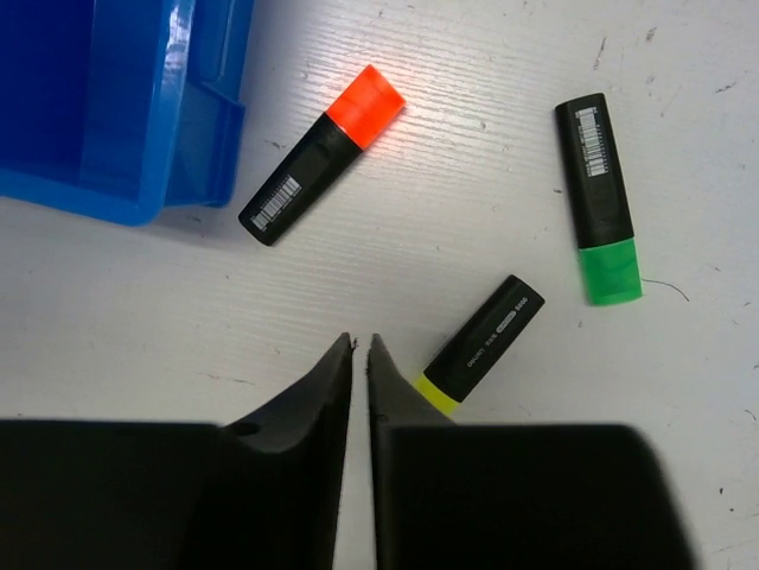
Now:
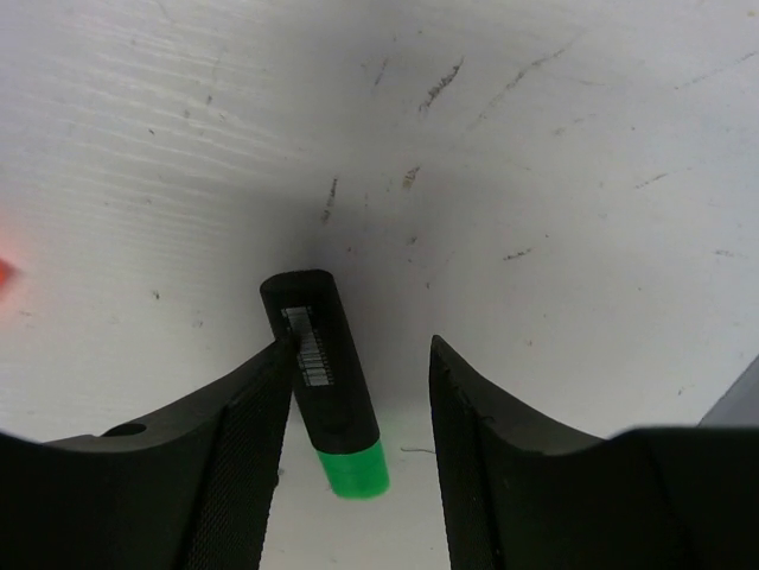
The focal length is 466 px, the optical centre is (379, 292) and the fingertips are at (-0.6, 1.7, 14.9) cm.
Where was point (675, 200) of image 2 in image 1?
out of view
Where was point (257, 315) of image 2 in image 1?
[546, 139]
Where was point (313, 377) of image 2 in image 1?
[593, 167]
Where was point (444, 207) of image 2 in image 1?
[672, 54]
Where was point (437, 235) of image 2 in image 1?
[668, 75]
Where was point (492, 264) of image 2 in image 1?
[707, 96]
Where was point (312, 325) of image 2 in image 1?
[596, 122]
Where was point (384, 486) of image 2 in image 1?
[635, 292]
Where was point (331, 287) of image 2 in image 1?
[605, 101]
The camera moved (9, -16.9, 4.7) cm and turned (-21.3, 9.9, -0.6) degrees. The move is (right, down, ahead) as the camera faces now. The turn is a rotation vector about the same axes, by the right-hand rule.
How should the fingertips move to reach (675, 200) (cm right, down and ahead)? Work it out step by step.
Match in image 1: out of view, so can't triangulate
Estimated depth ≈ 15.0 cm
Right of the camera = (x - centre x) × depth / focal length = (675 - 379) × 15.0 / 466 = 9.5 cm
Down from the camera = (y - centre y) × depth / focal length = (200 - 292) × 15.0 / 466 = -3.0 cm
Offset = (right, down, depth) - fingertips = (9.5, -3.0, 15.0) - (-0.6, 1.7, 14.9) = (10.1, -4.7, 0.1) cm
Between the fingers? no
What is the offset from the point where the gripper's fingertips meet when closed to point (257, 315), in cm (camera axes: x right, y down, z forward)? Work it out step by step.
Match in image 1: (546, 139)
Lens distortion: small
With the camera's turn undone = (546, 139) rotated by (21.3, -9.9, 0.6) degrees = (488, -74)
Parallax in y = -74 - 315 = -389 px
Pixels from centre = -74 - 292 = -366 px
Depth = (focal length × move down - pixels from centre × move ahead) / parallax = (466 × (-16.9) - (-366) × 4.7) / (-389) = (-7875.4 - (-1720.2)) / (-389) = -6155.2 / (-389) = 15.8 cm
Right of the camera = (x - centre x) × depth / focal length = (257 - 379) × 15.8 / 466 = -4.1 cm
Down from the camera = (y - centre y) × depth / focal length = (315 - 292) × 15.8 / 466 = 0.8 cm
Offset = (right, down, depth) - fingertips = (-4.1, 0.8, 15.8) - (-0.6, 1.7, 14.9) = (-3.5, -0.9, 0.9) cm
Between the fingers? maybe
